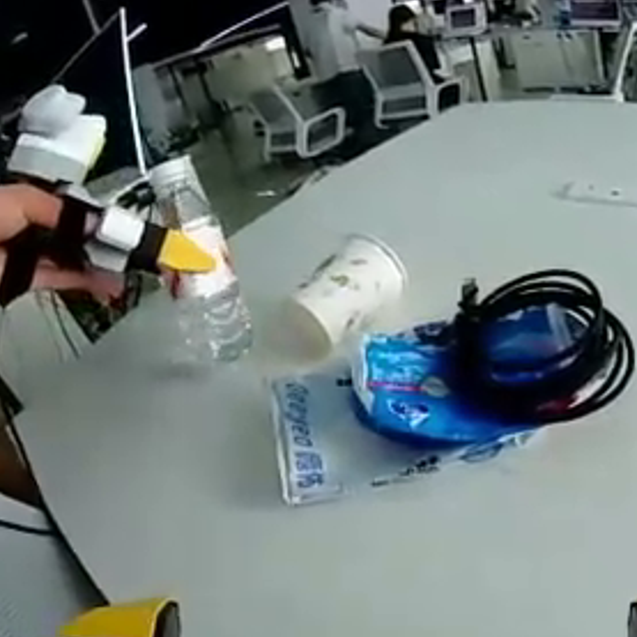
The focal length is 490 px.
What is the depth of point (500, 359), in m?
0.275
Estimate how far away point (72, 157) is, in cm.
25.1
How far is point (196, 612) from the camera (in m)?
0.229
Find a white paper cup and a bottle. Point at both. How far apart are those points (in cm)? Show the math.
White paper cup: pixel (364, 277), depth ≈ 35.5 cm
Bottle: pixel (208, 300), depth ≈ 35.4 cm
Difference across the image ≈ 12.2 cm
Depth difference = 35.5 - 35.4 = 0.1 cm
Total distance = √(difference across the image² + depth difference²) = √(12.2² + 0.1²) = 12.2 cm
